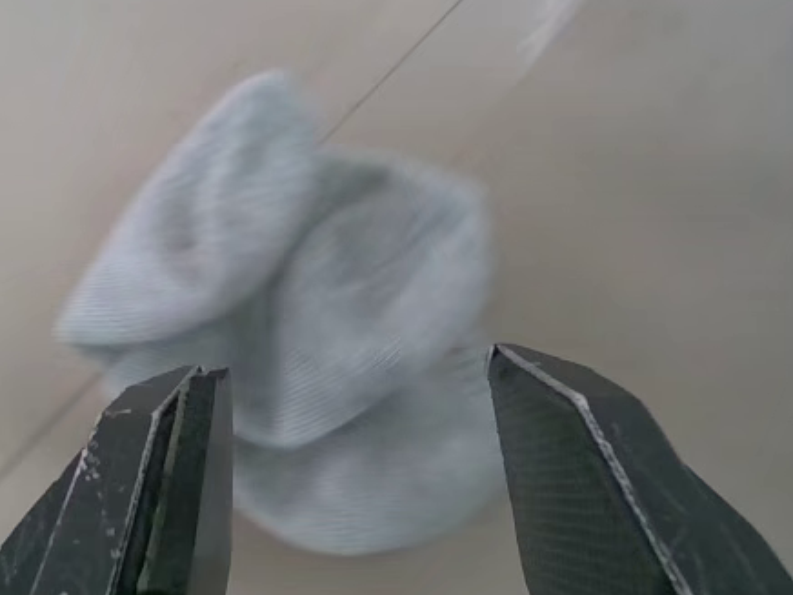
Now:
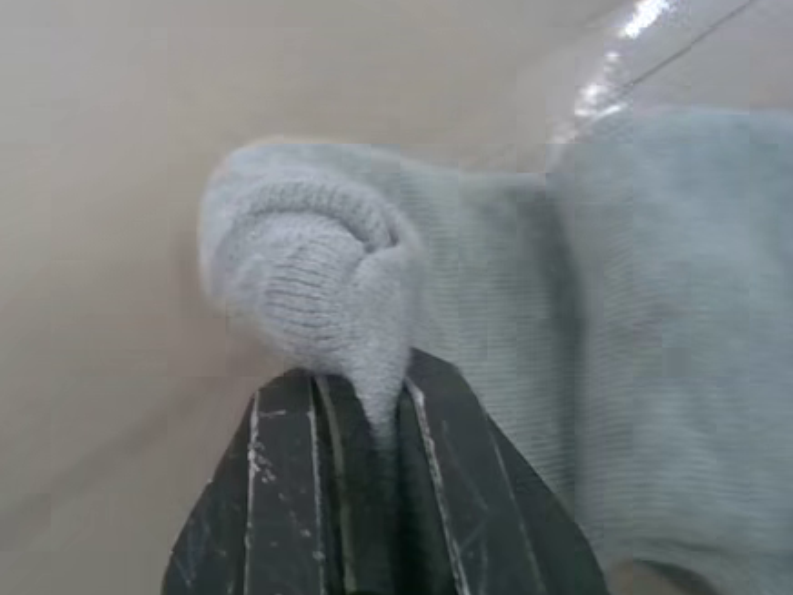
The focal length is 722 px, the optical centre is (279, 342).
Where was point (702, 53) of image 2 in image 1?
out of view
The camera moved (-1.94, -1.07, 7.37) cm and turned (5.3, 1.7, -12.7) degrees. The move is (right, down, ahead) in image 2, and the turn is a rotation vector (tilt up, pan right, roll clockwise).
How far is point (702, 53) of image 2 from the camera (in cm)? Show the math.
In image 1: out of view, so can't triangulate
Depth ≈ 22.7 cm
